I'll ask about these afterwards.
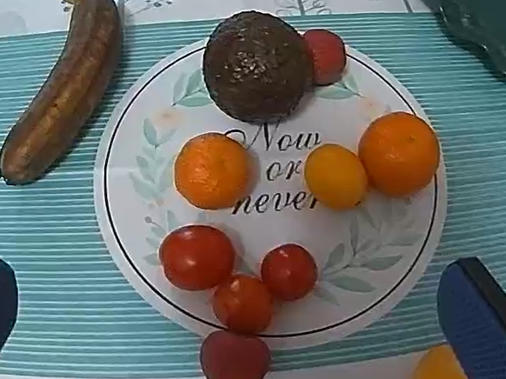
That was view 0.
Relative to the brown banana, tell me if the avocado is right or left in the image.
Right.

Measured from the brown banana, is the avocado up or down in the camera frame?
Up.

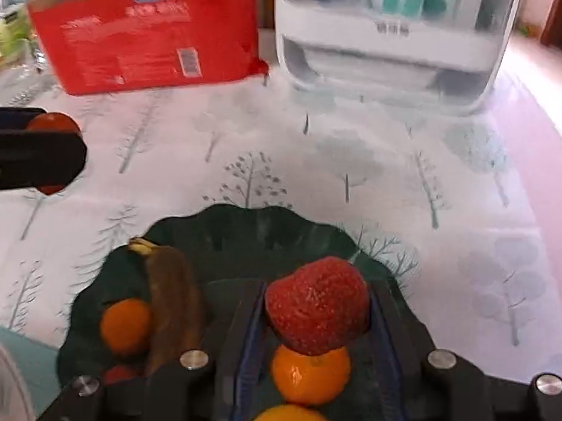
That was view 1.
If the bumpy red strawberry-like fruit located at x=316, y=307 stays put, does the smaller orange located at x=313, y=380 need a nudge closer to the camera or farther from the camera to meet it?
Closer.

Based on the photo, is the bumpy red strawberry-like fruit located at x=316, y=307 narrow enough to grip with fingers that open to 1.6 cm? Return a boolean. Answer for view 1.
False

